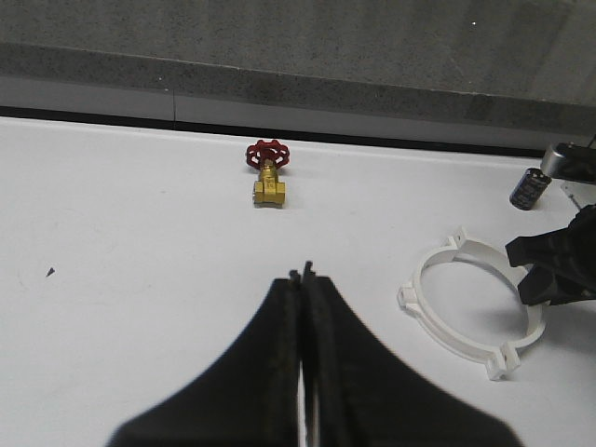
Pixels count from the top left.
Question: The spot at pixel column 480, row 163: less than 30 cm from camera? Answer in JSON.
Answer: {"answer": false}

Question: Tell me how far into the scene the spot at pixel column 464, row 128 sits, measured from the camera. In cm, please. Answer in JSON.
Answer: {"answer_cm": 63.0}

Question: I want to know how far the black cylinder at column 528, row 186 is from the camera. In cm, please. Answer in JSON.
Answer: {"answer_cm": 56.0}

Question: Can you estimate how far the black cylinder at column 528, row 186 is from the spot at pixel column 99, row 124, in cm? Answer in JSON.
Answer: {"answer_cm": 53.4}

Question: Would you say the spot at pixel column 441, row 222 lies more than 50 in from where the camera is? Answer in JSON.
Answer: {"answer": false}

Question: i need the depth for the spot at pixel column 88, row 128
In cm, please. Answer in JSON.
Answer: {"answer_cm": 56.0}

